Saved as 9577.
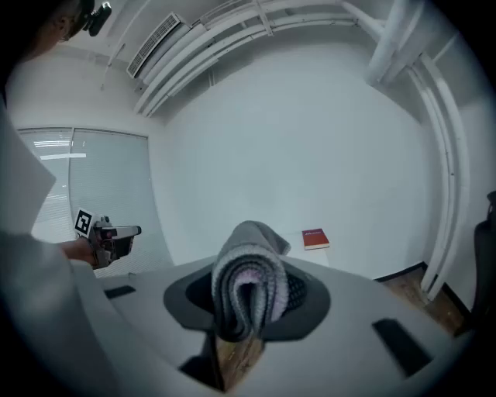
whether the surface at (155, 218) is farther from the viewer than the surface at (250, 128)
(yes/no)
yes
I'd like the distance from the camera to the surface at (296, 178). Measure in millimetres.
919mm
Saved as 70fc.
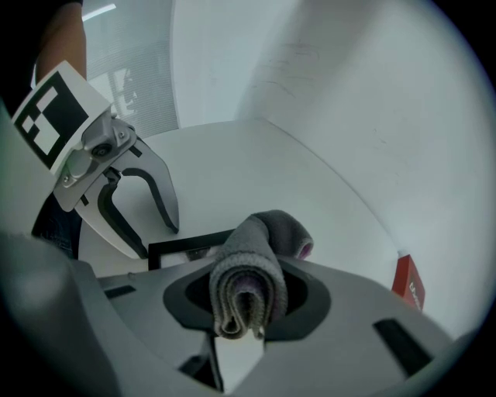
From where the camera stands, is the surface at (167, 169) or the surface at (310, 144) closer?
the surface at (167, 169)
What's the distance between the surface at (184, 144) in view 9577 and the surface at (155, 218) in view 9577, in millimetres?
1072mm
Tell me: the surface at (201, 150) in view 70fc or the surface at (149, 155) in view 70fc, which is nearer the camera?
the surface at (149, 155) in view 70fc
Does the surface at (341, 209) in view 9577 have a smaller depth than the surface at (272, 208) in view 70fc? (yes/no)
no
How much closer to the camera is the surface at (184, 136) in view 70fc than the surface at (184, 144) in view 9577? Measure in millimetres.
1099mm
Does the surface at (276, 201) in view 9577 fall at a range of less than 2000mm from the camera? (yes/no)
yes
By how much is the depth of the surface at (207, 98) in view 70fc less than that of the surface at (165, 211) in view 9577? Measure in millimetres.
712mm
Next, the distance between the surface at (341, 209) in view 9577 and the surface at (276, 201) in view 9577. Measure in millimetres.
554mm
